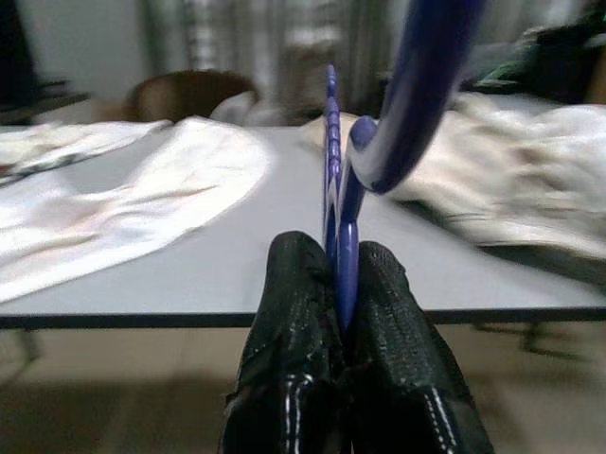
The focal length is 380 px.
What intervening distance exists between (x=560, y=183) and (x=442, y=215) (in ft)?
0.379

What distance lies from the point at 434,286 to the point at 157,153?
483 millimetres

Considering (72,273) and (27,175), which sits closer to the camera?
(72,273)

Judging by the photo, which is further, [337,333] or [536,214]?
[536,214]

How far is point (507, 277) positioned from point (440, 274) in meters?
0.060

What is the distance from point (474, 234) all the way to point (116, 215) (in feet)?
1.206

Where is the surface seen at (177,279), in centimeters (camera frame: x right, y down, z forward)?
(-11.5, 4.9, 33.9)

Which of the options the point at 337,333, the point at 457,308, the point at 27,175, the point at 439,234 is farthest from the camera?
the point at 27,175

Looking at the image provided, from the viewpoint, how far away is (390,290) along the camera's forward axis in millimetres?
69

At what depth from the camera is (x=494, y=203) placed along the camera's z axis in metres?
0.395

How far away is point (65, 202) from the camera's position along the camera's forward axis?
37.4 centimetres

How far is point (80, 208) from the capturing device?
0.378 m

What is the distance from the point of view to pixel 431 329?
0.212 ft

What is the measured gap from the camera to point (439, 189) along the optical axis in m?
0.433

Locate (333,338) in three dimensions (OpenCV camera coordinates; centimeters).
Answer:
(0.4, 1.9, 6.3)

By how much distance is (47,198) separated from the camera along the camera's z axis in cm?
37.2

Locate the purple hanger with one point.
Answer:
(333,170)

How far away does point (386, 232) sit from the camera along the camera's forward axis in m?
0.425
